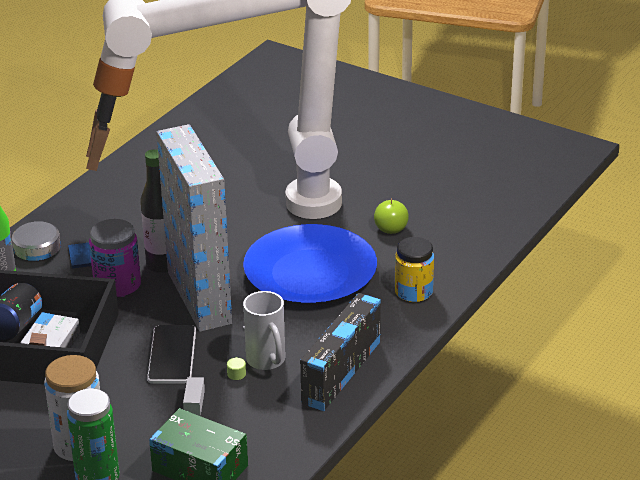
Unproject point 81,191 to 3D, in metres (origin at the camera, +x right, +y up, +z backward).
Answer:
(-0.456, 0.093, -3.206)

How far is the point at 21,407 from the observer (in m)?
2.692

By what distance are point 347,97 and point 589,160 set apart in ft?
1.750

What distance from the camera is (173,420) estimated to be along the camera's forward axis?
8.402 ft

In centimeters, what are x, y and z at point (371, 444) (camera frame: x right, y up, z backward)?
(11.0, -43.8, -359.3)

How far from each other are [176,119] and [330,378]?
94.3 cm

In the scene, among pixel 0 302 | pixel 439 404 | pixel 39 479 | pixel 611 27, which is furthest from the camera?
pixel 611 27

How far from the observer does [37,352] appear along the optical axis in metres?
2.700

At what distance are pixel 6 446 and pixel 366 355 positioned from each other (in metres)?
0.603

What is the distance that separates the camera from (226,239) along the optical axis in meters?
2.760

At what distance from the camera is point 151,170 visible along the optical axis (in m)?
2.881

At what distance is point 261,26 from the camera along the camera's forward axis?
16.920 feet

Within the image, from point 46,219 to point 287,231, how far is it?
45.9 centimetres

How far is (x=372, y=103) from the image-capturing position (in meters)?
3.461

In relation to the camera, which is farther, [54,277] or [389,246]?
[389,246]

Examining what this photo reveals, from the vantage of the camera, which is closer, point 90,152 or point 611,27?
point 90,152

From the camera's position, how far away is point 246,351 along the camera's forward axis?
9.076ft
